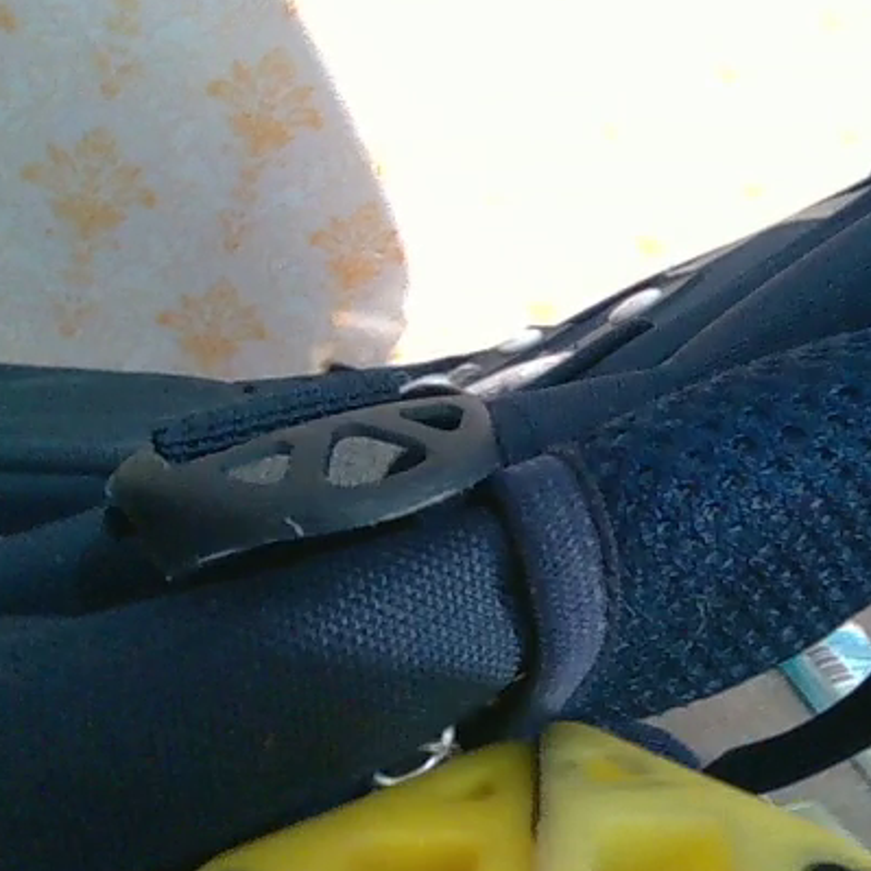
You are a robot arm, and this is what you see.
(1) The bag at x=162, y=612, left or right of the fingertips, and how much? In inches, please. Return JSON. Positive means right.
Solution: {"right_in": -1.3}
